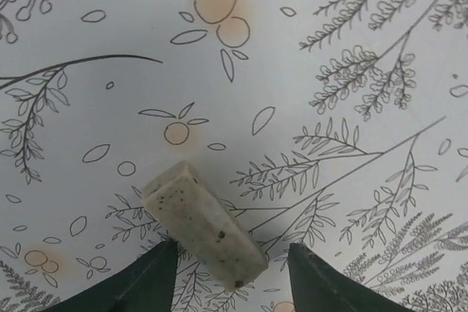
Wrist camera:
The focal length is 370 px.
Prompt: From this vantage point, how far off is the speckled tan block? In centimetres, please.
Response: roughly 13.2 cm

Prompt: What's the real length of the speckled tan block, longest dimension? In centimetres, please.
Response: roughly 5.4 cm

Prompt: Does the speckled tan block measure wider than 0.9 cm across?
Response: yes

